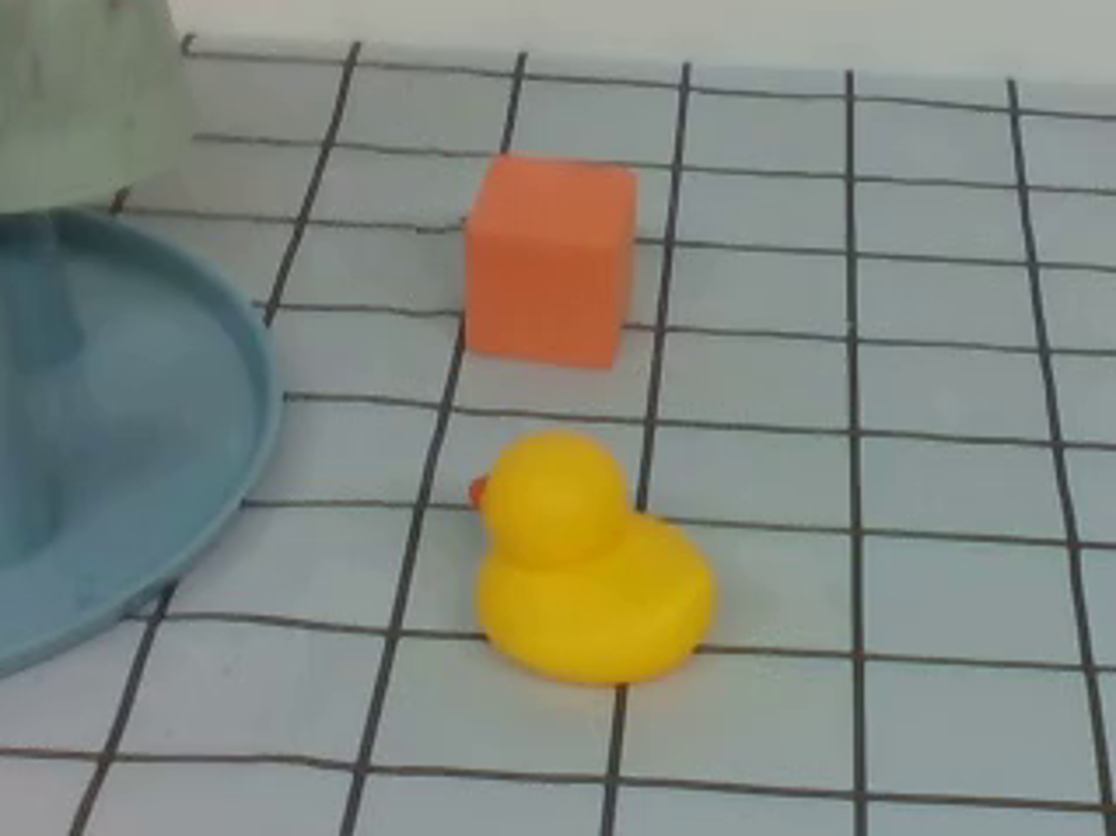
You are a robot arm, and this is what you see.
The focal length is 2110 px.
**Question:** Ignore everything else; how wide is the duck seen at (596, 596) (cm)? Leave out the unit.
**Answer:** 5.4

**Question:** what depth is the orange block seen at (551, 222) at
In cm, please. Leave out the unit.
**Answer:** 52.1

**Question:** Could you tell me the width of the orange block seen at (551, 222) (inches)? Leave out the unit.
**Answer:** 1.5

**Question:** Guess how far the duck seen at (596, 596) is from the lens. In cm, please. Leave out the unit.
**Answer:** 43.6

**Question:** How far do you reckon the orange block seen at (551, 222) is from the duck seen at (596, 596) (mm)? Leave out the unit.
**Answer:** 127

